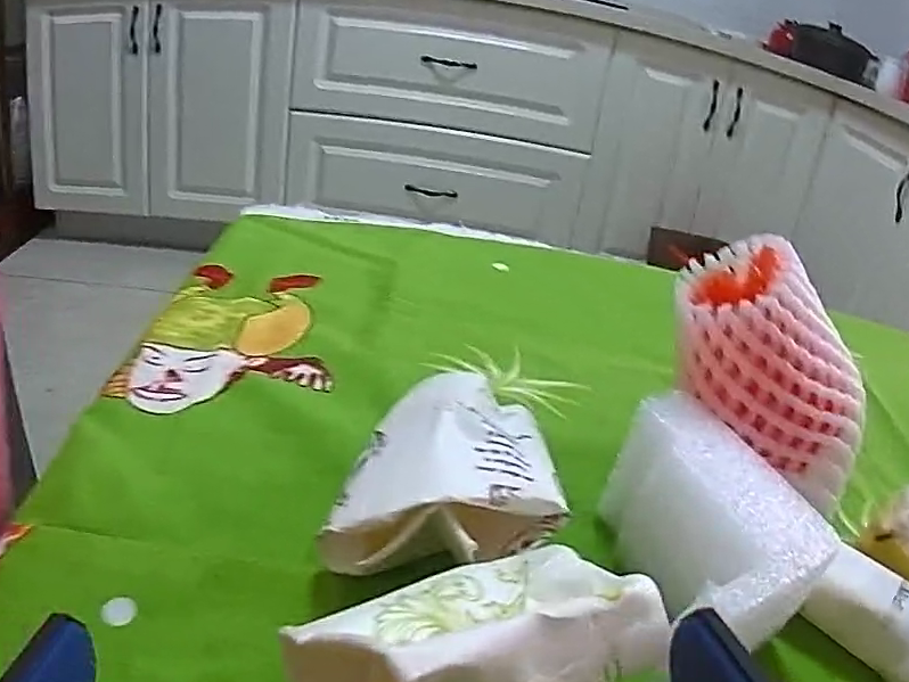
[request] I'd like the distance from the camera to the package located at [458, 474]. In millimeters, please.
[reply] Estimated at 203 millimeters.
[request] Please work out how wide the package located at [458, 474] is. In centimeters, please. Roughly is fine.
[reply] I'd estimate 7 centimeters.
